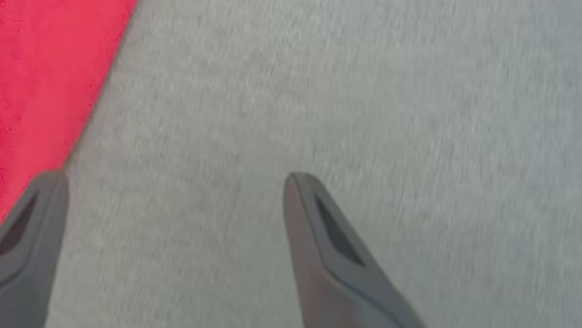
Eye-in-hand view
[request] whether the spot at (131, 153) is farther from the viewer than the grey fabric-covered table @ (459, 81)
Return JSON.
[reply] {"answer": false}
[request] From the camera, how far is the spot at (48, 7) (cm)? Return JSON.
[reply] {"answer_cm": 25.1}
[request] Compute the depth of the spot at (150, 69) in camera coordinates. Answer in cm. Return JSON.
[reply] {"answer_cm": 25.5}
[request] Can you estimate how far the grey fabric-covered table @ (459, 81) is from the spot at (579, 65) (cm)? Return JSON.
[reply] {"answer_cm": 6.7}
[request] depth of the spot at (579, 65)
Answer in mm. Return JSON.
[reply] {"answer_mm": 313}
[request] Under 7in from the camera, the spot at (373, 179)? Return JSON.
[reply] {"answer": false}
